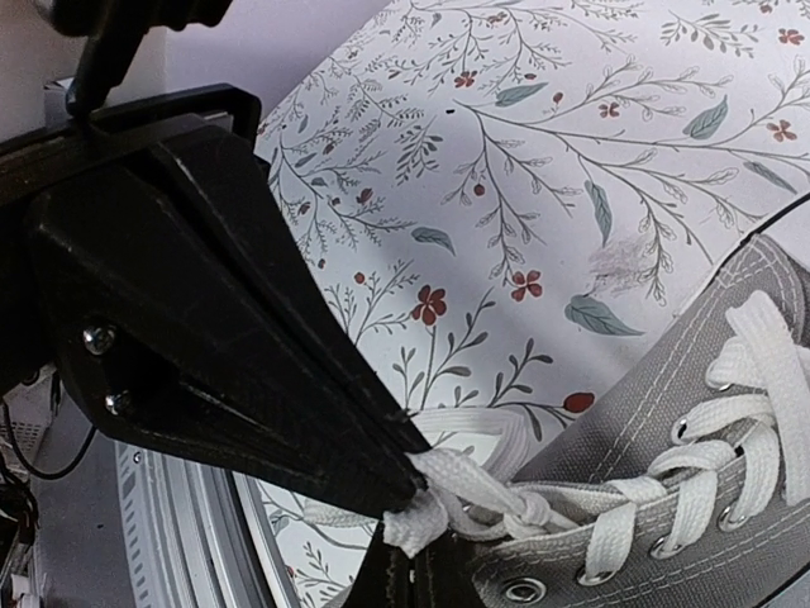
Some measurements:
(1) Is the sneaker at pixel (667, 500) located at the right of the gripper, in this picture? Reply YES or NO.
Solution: YES
